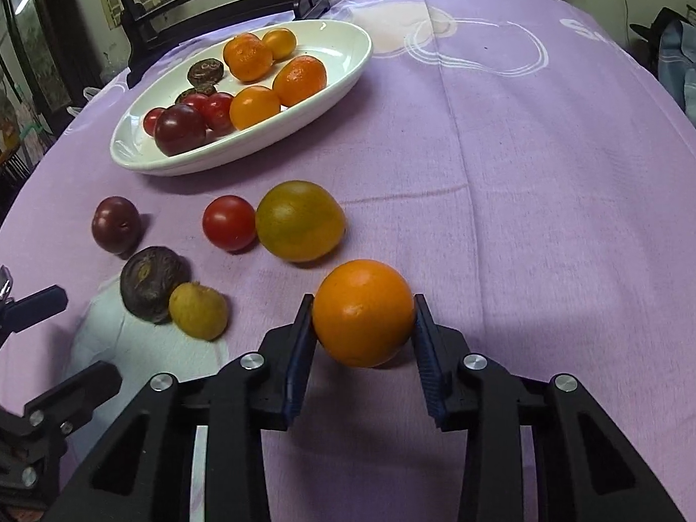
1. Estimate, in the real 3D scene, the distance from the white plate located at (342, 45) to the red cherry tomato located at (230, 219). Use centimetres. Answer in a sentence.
That's roughly 21.6cm.
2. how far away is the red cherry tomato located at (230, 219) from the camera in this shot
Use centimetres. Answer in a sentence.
The red cherry tomato located at (230, 219) sits about 14.9cm away.
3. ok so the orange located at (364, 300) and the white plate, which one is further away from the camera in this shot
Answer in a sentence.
The more distant is the white plate.
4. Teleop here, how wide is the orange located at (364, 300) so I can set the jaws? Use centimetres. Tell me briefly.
Probably around 3.6cm.
